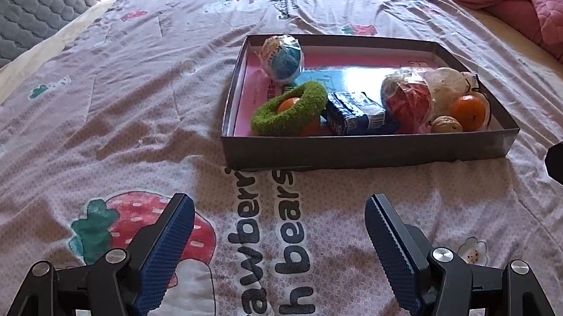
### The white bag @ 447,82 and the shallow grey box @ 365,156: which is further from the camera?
The white bag is further away.

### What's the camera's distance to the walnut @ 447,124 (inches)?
Roughly 9.2in.

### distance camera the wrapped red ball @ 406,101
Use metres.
It's about 0.245m away.

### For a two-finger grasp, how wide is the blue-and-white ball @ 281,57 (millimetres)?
About 51mm across.

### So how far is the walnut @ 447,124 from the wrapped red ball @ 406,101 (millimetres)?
Roughly 45mm in a straight line.

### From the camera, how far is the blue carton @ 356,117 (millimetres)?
Roughly 240mm from the viewpoint.

